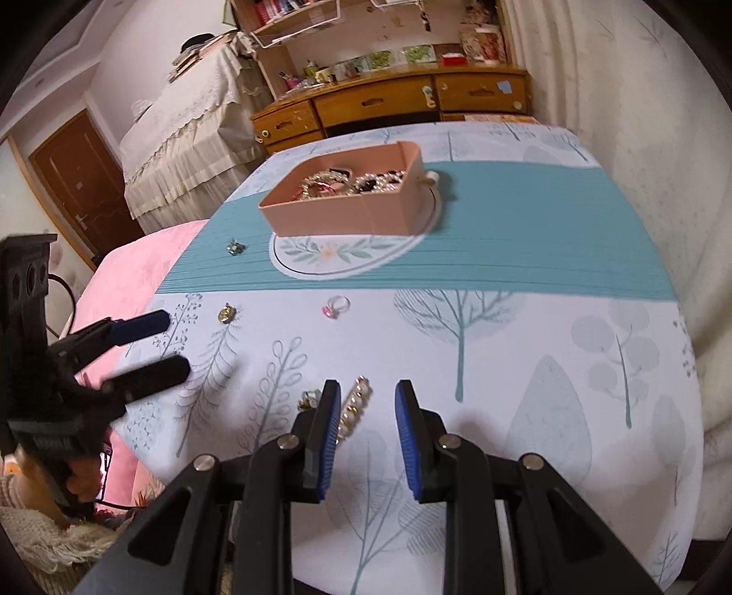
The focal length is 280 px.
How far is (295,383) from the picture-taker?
0.196m

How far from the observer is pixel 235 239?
0.360 meters

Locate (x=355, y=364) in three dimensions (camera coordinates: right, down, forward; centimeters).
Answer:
(-0.8, 3.4, 19.2)

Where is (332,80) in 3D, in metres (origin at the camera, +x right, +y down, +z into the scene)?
(-0.174, -1.179, 1.034)

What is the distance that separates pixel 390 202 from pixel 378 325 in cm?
10.8

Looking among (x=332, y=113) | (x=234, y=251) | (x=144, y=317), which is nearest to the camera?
(x=144, y=317)

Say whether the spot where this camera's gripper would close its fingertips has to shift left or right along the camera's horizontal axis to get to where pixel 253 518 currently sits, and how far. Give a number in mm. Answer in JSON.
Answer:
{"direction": "left", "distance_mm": 27}

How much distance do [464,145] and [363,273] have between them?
0.290m

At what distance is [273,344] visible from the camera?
0.733 feet

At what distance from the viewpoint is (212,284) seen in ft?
1.017

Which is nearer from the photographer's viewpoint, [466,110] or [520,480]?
[520,480]

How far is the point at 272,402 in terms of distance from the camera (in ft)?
0.626

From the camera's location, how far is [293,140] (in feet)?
3.484

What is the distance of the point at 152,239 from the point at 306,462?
1309 mm

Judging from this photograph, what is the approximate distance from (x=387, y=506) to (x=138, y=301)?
0.884 meters

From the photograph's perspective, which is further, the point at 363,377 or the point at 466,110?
the point at 466,110

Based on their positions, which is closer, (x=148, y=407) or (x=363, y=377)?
(x=363, y=377)

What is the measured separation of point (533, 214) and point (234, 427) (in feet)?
1.080

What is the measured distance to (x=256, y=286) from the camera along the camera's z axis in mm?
276

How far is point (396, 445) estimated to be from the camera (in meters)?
0.152

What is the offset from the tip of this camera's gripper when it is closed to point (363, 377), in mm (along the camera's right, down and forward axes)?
(-3, 5, 55)

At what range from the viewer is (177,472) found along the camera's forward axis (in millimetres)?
172

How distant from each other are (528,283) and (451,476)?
171 millimetres

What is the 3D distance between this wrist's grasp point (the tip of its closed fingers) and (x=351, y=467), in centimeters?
5.9

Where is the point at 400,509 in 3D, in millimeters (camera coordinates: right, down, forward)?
(18, 108, 128)

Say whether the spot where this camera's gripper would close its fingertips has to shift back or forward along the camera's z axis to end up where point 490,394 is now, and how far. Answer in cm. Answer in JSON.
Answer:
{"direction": "forward", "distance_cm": 2.4}

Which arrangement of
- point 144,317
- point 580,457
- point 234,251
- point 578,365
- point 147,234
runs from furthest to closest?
point 147,234 → point 234,251 → point 144,317 → point 578,365 → point 580,457
